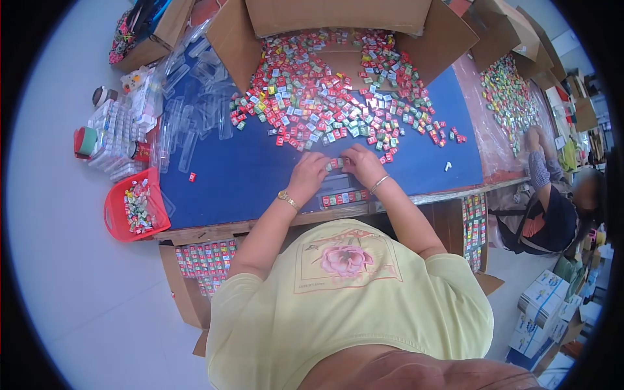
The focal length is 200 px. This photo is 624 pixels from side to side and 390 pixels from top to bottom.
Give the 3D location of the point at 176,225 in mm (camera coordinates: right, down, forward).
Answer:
(-452, 90, 546)

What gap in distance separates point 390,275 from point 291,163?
38.8 cm

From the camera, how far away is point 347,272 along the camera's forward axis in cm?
25.8

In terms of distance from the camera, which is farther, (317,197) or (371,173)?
(317,197)

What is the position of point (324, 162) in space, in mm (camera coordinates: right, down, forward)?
(28, -87, 486)

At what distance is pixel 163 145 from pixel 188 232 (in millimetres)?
316

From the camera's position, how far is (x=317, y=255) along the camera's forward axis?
29.8cm

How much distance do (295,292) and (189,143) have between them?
0.560m

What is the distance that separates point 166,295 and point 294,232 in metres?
0.862

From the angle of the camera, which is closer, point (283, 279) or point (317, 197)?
point (283, 279)

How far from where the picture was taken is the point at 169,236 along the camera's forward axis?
52.4cm

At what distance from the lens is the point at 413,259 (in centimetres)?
27.1

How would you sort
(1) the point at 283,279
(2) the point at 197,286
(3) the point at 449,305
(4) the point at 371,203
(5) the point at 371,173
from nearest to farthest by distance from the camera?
(3) the point at 449,305 → (1) the point at 283,279 → (5) the point at 371,173 → (4) the point at 371,203 → (2) the point at 197,286

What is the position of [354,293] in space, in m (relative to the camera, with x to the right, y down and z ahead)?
(0.050, 0.116, 0.221)

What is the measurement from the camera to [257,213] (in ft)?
1.776

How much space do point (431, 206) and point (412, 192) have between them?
20.9cm

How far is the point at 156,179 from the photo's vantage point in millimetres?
519

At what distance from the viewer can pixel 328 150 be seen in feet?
1.740

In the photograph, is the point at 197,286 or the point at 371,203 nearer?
the point at 371,203

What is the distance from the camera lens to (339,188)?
0.531m

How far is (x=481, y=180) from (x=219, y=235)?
0.862 m

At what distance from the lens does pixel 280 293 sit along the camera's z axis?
9.38 inches

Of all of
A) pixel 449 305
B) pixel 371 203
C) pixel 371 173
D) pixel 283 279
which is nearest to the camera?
pixel 449 305
